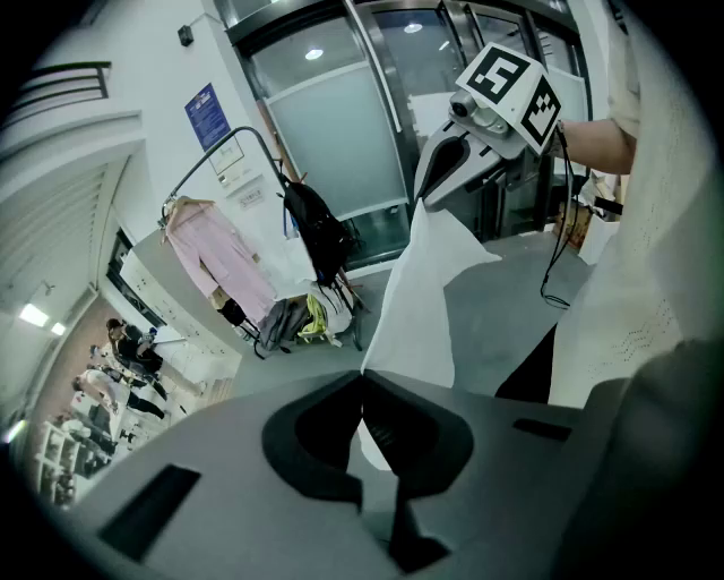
[request] Tell me the distance from the viewpoint to the clothes rack at (x=263, y=144). In cm, please. Roughly is fine. Say it as you would aloud.
[reply] fifty-eight centimetres
[request] Find the distance between the spot at (x=246, y=389) and the camera. In cm, please. Roughly is fine. Say it as you would aloud.
[reply] one hundred thirty centimetres
[request] Along the viewing direction, how far away is the spot at (x=481, y=205) in cm? Roughly is fine. Say it as you would aloud.
[reply] one hundred forty-seven centimetres
[request] How far from the camera would you say the spot at (x=244, y=383) is in cm? Roughly is fine. Say it as you would aloud.
[reply] one hundred thirty-four centimetres
[request] Please tell me the depth of the spot at (x=338, y=203) as seen from the camera. In cm, please. Roughly is fine. Say it as you would aloud.
[reply] one hundred fifty-two centimetres
[request] dist the clothes rack at (x=263, y=144) to the spot at (x=232, y=176) in cm? Roughly is fine. Say it as you would aloud.
[reply] sixty-six centimetres
[request] How do the spot at (x=232, y=176) and the spot at (x=322, y=147) compare, which is closer to the camera?
[reply] the spot at (x=232, y=176)
[request] Is the spot at (x=239, y=284) less than 200 centimetres away from where the picture was taken? Write 1 for yes and 0 for no.
[reply] 1
